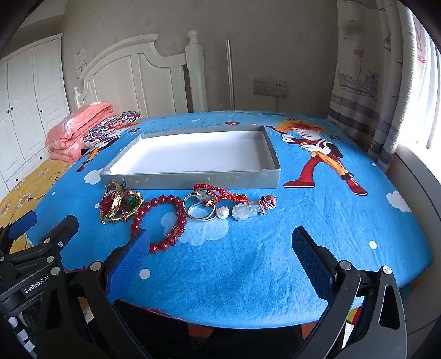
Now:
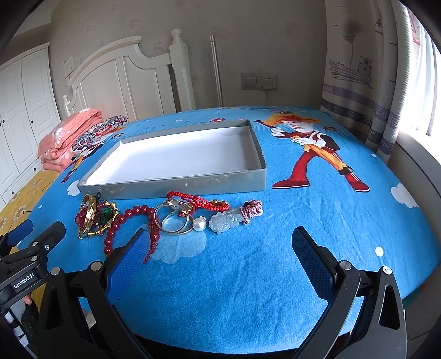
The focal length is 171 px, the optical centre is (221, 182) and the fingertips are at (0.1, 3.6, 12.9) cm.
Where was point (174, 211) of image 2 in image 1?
[200, 201]
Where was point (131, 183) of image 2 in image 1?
[156, 175]
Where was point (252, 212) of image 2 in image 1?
[268, 205]
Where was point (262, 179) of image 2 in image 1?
[275, 178]
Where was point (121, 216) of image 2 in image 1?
[147, 203]
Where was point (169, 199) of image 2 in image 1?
[195, 190]
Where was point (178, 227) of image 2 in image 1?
[204, 215]
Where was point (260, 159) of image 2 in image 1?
[274, 161]
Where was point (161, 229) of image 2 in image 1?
[189, 215]
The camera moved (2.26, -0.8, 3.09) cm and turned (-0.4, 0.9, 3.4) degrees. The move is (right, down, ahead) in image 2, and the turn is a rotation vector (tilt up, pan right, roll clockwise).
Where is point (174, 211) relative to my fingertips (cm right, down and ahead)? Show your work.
Same point in image 1: (200, 201)
Lens distortion: small
With the camera's turn undone = (200, 201) rotated by (0.4, -0.9, -3.4) degrees = (198, 201)
Shift in x = 198 - 174 = 24 px
Pixels from centre = 198 - 221 = -23 px
Depth = (focal length × move right - pixels from centre × move ahead) / shift = (171 × 2.26 - (-23) × 3.09) / 24 = (386.46 - (-71.07)) / 24 = 457.53 / 24 = 19.1 cm
Right of the camera ≈ -5.4 cm
Down from the camera ≈ 3.3 cm
From the fingertips = (right, down, depth) - fingertips = (-5.4, 3.3, 19.1) - (0.1, 3.6, 12.9) = (-5.5, -0.3, 6.2) cm
Would closing now pinch that exact spot? no
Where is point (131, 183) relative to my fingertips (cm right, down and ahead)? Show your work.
Same point in image 1: (156, 175)
Lens distortion: too large to triangulate
Estimated depth ≈ 19.6 cm
Right of the camera ≈ -11.5 cm
Down from the camera ≈ 0.1 cm
From the fingertips = (right, down, depth) - fingertips = (-11.5, 0.1, 19.6) - (0.1, 3.6, 12.9) = (-11.6, -3.5, 6.7) cm
Would closing now pinch that exact spot? no
